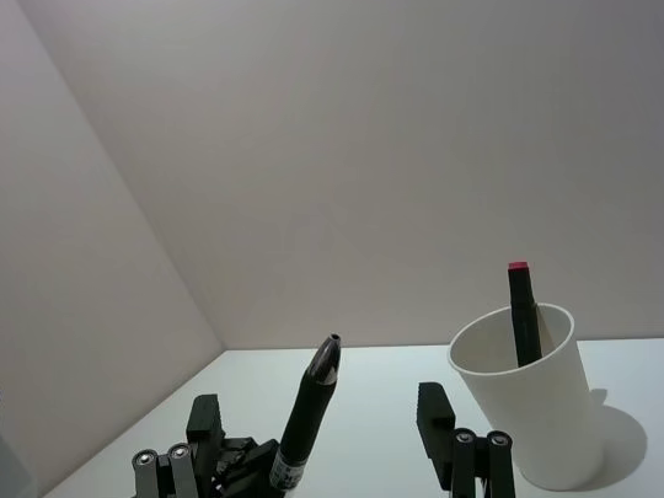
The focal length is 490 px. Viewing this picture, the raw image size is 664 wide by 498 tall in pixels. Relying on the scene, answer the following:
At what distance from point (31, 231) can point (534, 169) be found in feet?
2.306

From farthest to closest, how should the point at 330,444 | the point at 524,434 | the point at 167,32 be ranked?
the point at 167,32 > the point at 330,444 > the point at 524,434

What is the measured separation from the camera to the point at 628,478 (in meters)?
0.331

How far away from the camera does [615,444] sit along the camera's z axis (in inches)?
14.21

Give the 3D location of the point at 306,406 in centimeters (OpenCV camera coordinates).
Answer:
(-0.8, 5.1, 15.5)

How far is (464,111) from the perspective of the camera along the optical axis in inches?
17.70

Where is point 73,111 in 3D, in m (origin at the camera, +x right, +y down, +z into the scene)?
(-0.435, -0.232, 0.794)

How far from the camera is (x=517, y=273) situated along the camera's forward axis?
0.366m

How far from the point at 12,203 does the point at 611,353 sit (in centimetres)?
80.0

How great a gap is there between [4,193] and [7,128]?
104 millimetres

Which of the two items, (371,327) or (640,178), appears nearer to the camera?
(640,178)

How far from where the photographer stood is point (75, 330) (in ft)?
2.449

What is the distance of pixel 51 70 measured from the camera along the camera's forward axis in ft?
2.552

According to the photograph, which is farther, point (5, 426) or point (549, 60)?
point (5, 426)

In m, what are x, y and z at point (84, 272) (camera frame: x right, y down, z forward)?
(-0.405, 0.038, 0.769)

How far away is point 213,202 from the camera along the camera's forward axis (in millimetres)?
740

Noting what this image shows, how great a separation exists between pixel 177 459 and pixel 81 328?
70.8 centimetres

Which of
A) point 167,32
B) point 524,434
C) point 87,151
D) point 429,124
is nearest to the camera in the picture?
point 524,434

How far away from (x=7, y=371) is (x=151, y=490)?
686mm

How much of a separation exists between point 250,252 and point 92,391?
1.119 feet

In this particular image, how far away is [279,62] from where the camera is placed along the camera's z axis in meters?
0.541

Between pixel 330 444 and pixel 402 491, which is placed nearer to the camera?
pixel 402 491

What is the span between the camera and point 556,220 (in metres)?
0.449
